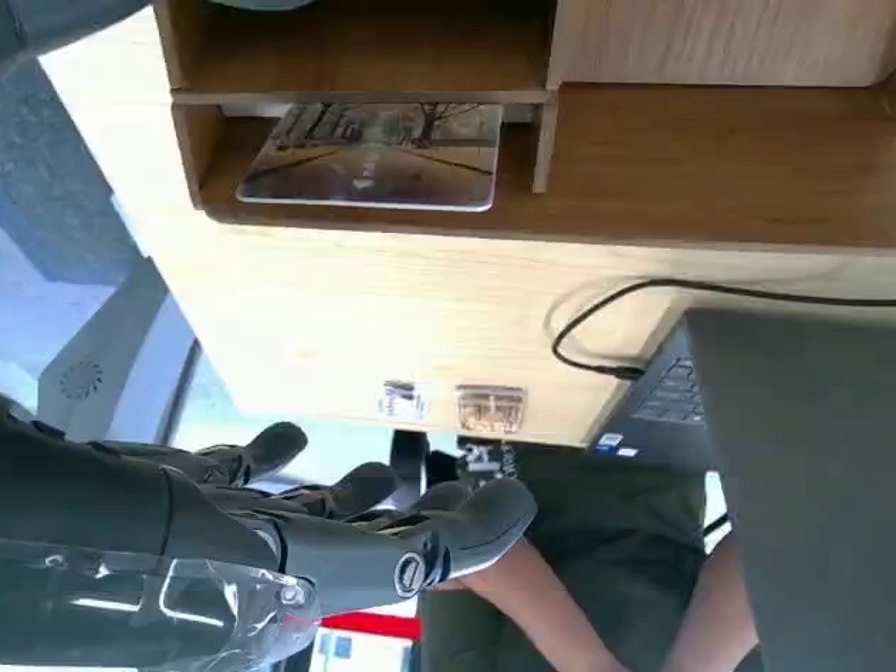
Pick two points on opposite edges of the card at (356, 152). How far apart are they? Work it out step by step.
Actual size ≈ 5.5 cm
Opposite edges: (260, 149), (497, 158)
Size in pixels = sqrt((497 - 260)^2 + (158 - 149)^2) = 237 px
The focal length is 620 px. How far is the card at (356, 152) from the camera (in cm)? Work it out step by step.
Distance from the camera = focal length * actual size / size in pixels = 620 * 5.5 / 237 = 14.4 cm
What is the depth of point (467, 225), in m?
0.16
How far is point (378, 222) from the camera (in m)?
0.16
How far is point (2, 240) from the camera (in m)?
1.78
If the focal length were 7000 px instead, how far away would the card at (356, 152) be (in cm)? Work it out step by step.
Distance from the camera = focal length * actual size / size in pixels = 7000 * 5.5 / 237 = 162.4 cm
